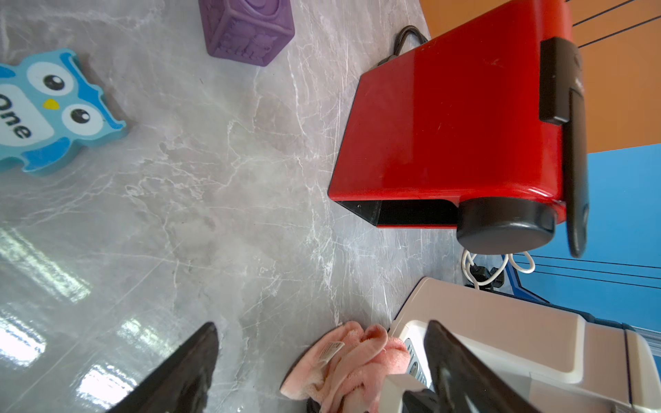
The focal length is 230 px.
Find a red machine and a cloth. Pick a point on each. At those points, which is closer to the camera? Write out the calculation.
Red machine: at (447, 125), depth ≈ 19.8 cm
Cloth: at (343, 365), depth ≈ 24.0 cm
Depths: 19.8 < 24.0
Answer: red machine
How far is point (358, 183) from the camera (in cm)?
24.9
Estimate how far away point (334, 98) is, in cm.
28.9
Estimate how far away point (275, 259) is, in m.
0.23
